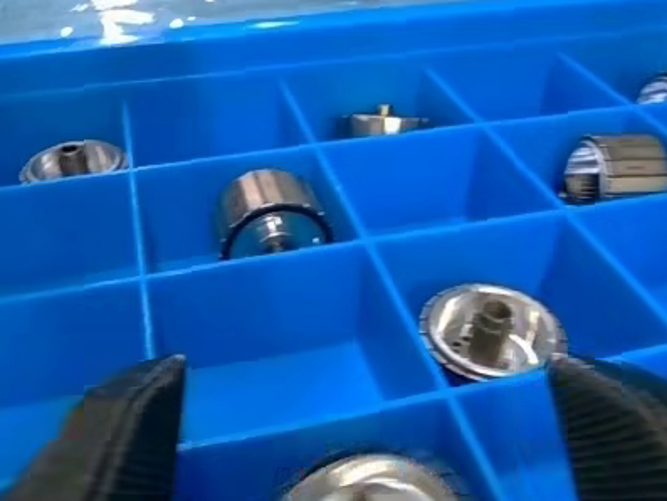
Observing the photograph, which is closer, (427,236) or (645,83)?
(427,236)

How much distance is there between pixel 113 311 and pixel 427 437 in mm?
76

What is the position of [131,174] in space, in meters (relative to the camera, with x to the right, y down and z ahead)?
(-0.056, -0.021, 0.183)

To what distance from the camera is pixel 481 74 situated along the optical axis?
0.824 ft

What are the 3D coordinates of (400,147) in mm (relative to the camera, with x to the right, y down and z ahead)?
(20, -31, 204)

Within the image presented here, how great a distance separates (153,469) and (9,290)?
0.127 m

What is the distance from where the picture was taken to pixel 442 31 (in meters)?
0.240

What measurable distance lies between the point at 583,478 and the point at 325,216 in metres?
0.107

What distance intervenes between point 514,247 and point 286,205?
0.061 metres

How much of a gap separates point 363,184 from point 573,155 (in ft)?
0.233

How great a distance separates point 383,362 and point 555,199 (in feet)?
0.224

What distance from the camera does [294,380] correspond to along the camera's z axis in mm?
167

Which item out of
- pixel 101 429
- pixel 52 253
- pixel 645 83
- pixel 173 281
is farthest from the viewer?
pixel 645 83

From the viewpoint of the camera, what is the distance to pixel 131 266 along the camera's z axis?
193 millimetres

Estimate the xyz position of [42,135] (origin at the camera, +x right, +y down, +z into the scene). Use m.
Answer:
(-0.094, -0.037, 0.212)

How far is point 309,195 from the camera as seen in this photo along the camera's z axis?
0.607 feet

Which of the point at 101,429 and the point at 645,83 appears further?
the point at 645,83

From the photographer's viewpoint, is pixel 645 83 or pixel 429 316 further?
pixel 645 83

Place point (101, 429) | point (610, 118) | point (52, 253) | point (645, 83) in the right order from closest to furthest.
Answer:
point (101, 429)
point (52, 253)
point (610, 118)
point (645, 83)

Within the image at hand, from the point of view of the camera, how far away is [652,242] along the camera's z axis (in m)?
0.194

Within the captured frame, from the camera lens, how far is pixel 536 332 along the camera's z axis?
155 millimetres

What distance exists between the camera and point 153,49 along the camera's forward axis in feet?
0.698

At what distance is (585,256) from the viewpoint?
0.173m
